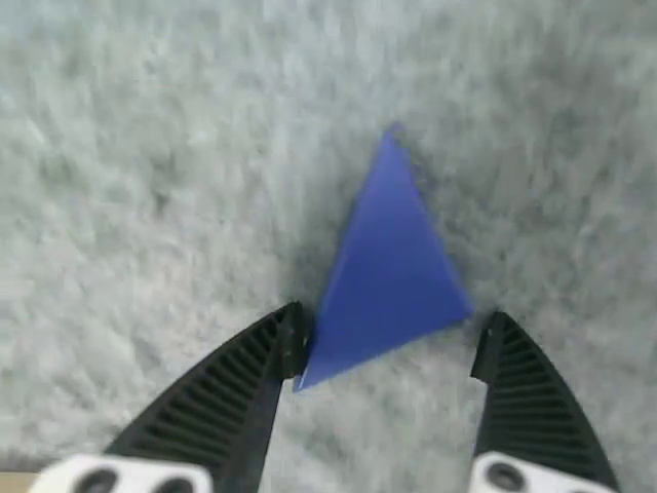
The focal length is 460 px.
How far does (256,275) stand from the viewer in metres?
0.115

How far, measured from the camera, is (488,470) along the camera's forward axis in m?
0.074

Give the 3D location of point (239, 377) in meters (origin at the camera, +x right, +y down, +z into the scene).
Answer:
(-0.021, 0.027, 0.097)

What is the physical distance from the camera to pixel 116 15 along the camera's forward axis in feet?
0.324

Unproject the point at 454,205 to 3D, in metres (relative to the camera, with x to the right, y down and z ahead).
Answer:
(0.027, -0.010, 0.109)

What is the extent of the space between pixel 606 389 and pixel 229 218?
0.108 meters

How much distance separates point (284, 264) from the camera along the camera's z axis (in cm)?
11.4

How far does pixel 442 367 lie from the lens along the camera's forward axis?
0.399 ft

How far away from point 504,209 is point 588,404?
0.060 metres

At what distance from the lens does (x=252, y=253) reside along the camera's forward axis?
0.372 feet

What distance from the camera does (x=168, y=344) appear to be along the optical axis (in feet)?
0.398

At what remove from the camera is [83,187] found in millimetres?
110

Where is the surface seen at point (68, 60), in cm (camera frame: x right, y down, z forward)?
(-5.9, -4.1, 10.1)

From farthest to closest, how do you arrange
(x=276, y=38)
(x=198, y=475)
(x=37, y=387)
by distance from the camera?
(x=37, y=387) → (x=276, y=38) → (x=198, y=475)

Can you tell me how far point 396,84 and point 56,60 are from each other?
75mm

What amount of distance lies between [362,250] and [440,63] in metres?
0.044

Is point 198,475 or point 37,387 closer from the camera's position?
point 198,475

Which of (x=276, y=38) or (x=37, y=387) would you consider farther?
(x=37, y=387)

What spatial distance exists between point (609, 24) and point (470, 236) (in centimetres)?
5.3

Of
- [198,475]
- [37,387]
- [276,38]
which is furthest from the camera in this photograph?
[37,387]

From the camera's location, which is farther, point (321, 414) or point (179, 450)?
point (321, 414)

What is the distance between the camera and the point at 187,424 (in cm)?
8.4
